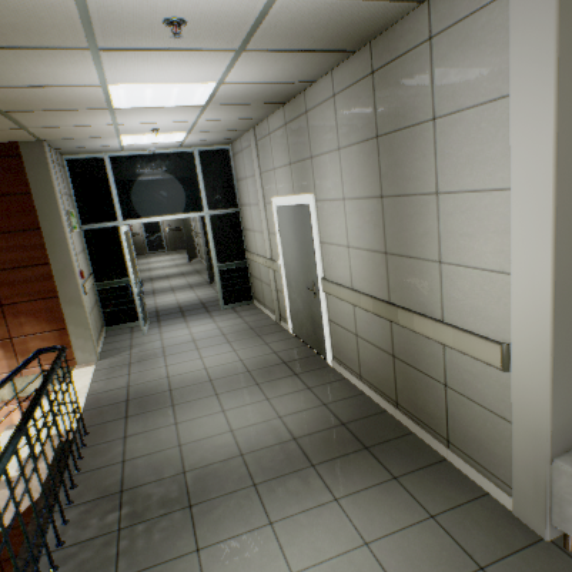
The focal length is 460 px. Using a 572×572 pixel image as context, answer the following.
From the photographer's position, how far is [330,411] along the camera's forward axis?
465 cm

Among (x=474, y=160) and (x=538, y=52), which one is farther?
(x=474, y=160)

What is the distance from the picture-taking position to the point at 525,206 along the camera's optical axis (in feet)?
7.70

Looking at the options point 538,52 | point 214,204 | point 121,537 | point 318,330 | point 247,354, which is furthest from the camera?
point 214,204

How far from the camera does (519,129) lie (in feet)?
7.58

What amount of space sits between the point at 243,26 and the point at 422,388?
3008 millimetres

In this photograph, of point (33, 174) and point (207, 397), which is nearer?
point (207, 397)

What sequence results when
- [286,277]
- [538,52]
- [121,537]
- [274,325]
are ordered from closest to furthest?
[538,52] → [121,537] → [286,277] → [274,325]

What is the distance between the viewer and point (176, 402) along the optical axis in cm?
545

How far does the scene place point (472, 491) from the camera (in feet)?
10.2

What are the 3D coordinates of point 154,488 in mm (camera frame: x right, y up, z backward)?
(-1053, -1673, -3803)

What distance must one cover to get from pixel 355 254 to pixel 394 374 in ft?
4.15

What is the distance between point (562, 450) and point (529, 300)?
3.02 feet

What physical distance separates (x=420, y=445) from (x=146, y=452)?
255cm

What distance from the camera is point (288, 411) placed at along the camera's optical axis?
479 cm

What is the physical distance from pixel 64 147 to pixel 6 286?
2366 mm

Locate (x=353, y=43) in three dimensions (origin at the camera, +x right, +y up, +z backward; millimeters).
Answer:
(548, 1884, -3638)

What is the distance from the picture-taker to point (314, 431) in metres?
4.30

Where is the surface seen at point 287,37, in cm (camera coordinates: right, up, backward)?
(4, 177, -340)

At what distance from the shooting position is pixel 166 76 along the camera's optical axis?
416 cm

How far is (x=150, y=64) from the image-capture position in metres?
3.80

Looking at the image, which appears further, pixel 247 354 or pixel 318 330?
pixel 247 354

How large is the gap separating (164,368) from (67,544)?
11.3 ft
